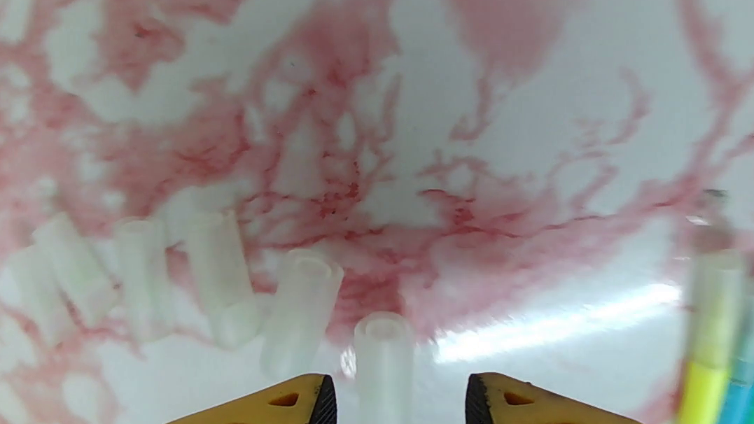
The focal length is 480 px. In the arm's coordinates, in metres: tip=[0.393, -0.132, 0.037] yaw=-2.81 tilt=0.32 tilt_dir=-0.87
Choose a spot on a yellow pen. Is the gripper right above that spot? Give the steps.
Yellow pen: pixel (721, 270)
Going straight down, the gripper lands at: (387, 307)
Offset right in the picture: about 0.100 m
Offset up in the picture: about 0.009 m
Picture right, in the arm's axes = (cos(yaw), sin(yaw)) = (cos(-2.81), sin(-2.81)) = (-0.946, -0.326)
Picture up, in the arm's axes = (-sin(yaw), cos(yaw)) = (0.326, -0.946)
Move = offset right * picture right + offset up * picture up = 0.100 * (-0.946, -0.326) + 0.009 * (0.326, -0.946) = (-0.092, -0.041) m
Goal = tip + move = (0.393, -0.132) + (-0.092, -0.041) = (0.301, -0.173) m
Distance to move = sqrt((-0.092)^2 + (-0.041)^2) = 0.101 m
Lined up (within 0.02 m)? 0.101 >= 0.02, so no
